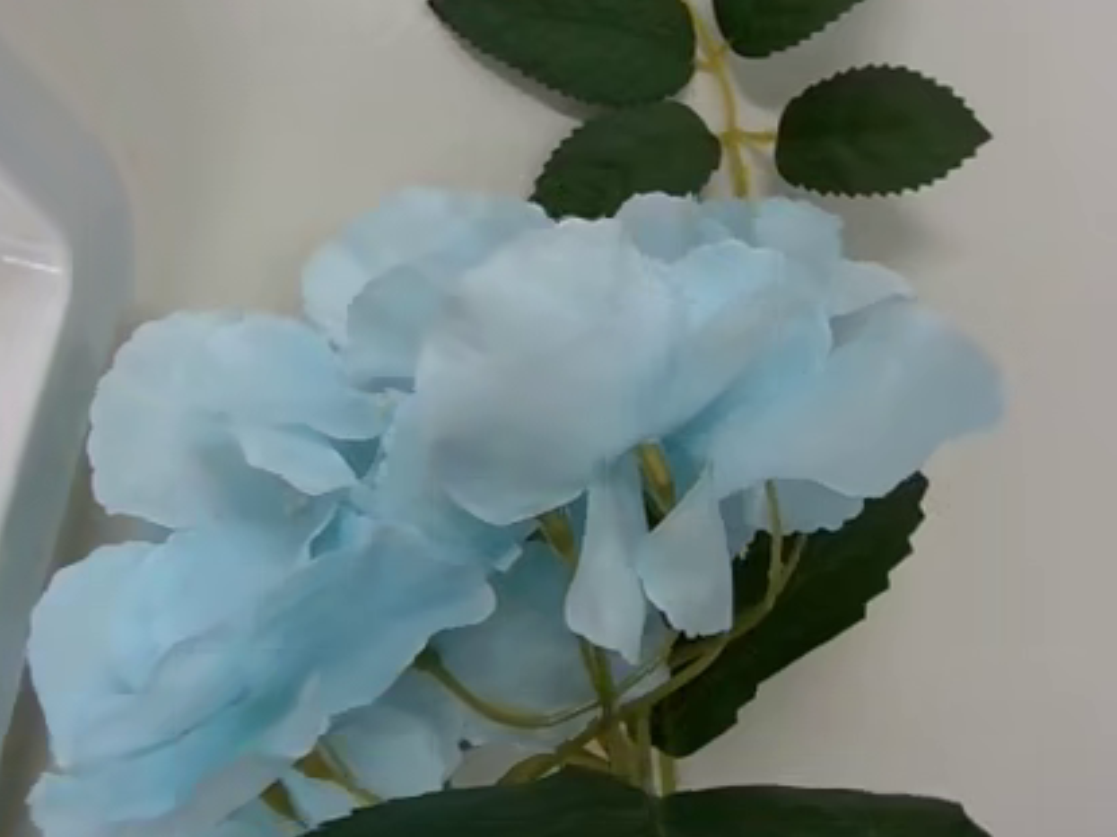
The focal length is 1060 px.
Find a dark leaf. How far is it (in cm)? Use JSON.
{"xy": [563, 25], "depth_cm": 23.4}
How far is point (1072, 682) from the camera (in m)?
0.246
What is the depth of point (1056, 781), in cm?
24.2
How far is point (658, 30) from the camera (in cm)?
23.6
